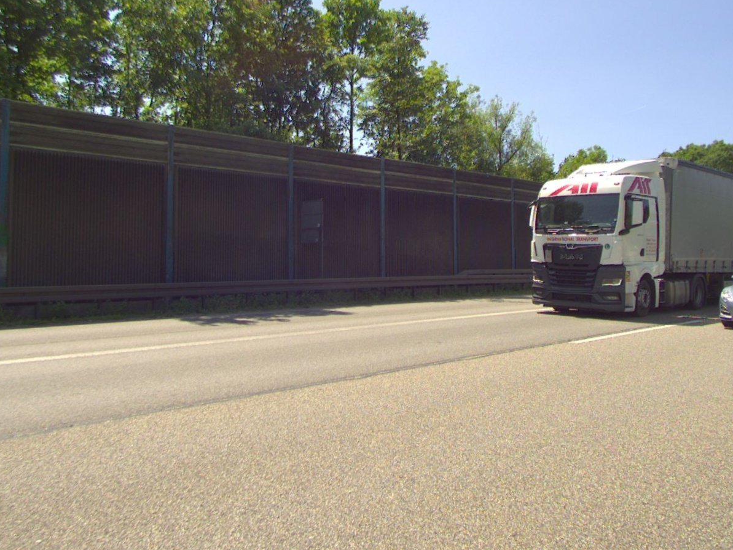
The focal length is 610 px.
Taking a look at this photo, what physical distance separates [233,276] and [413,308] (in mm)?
5123

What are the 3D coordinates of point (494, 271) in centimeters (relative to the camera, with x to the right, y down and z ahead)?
(493, -12, 2392)

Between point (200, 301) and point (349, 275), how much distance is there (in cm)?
572

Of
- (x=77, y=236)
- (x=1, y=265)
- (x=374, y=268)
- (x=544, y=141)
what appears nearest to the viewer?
(x=1, y=265)

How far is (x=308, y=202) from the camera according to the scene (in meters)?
18.6

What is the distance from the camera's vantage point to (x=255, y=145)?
1771 cm

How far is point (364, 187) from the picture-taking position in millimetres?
20681

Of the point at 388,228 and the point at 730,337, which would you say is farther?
the point at 388,228

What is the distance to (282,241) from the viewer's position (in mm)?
18295

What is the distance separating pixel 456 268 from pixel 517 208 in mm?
4942

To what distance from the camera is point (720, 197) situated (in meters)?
18.4

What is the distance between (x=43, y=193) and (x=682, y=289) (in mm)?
16495

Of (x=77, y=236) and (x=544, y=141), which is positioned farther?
(x=544, y=141)

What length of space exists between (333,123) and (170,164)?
40.5 feet

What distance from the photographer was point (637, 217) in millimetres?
14707

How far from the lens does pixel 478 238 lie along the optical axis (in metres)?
24.9

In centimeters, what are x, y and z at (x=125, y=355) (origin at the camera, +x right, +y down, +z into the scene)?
(-346, 111, 864)

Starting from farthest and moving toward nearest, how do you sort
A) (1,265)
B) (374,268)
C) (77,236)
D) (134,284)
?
(374,268), (134,284), (77,236), (1,265)

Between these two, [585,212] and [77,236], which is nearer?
[77,236]

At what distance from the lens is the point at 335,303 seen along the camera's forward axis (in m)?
17.4

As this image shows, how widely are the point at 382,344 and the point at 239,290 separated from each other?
22.2 feet

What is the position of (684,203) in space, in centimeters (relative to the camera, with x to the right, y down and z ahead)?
(849, -186, 1682)

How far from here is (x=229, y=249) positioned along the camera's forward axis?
17.0 m
